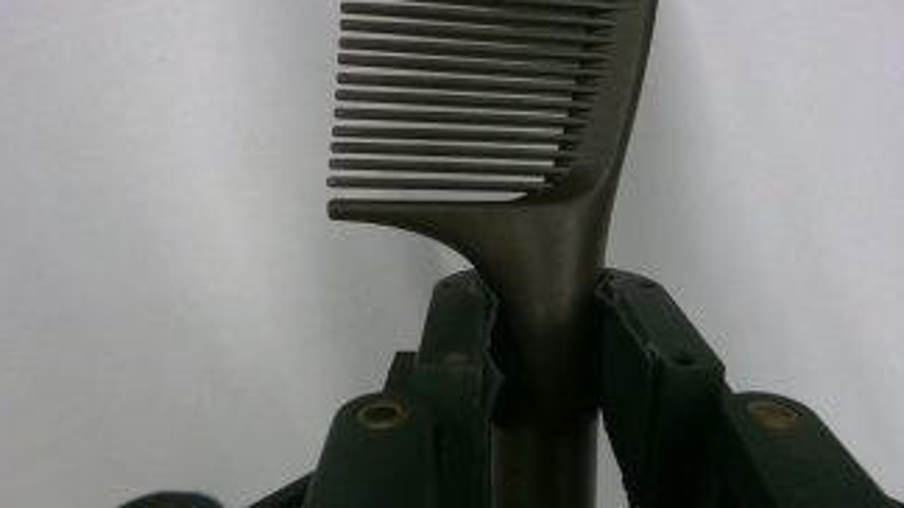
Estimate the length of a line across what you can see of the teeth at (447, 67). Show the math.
True size ~ 3.7 cm
Endpoints: (339, 60), (601, 77)
Size in pixels = sqrt((601 - 339)**2 + (77 - 60)**2) = 263 px
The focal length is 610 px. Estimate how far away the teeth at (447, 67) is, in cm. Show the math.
Distance from the camera = focal length * true size / size in pixels = 610 * 3.7 / 263 = 8.6 cm
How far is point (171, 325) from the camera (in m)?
0.143
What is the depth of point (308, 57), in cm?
14.8
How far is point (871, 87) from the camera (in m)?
0.164
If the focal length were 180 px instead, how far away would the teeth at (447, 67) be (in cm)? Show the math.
Distance from the camera = focal length * true size / size in pixels = 180 * 3.7 / 263 = 2.5 cm
